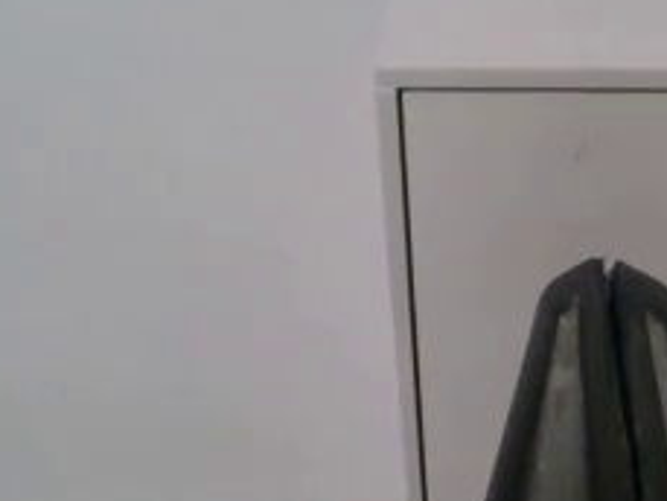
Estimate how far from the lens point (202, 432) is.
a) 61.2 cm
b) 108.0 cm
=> b
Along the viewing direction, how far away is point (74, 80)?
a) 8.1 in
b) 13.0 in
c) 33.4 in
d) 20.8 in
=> c
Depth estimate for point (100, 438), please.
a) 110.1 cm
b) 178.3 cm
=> a
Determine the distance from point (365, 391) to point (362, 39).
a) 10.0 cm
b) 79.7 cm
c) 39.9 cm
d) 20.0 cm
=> c
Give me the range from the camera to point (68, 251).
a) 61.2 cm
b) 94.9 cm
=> b
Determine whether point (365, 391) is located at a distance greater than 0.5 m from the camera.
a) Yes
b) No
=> a
